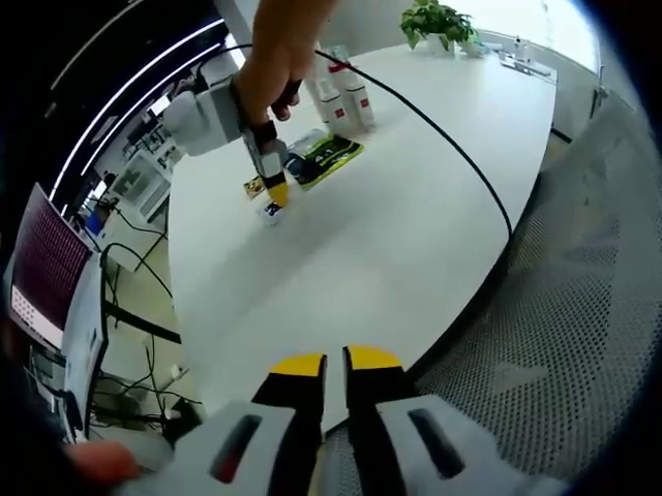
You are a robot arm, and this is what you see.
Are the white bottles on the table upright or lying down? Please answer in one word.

Upright

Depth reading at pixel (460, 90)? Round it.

Approx. 37 centimeters

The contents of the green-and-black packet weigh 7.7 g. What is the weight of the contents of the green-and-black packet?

7.7 g

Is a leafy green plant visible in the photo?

Yes, a leafy green plant is visible at the top of the photo.

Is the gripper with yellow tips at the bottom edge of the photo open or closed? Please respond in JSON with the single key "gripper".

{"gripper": "open"}

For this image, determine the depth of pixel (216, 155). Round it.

Approx. 57 centimeters

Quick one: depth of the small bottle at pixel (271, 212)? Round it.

Approx. 31 centimeters

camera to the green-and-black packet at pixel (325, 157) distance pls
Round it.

Approx. 33 centimeters

